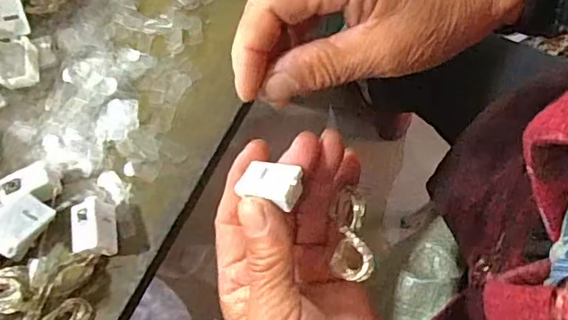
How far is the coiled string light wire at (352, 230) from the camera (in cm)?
26.4
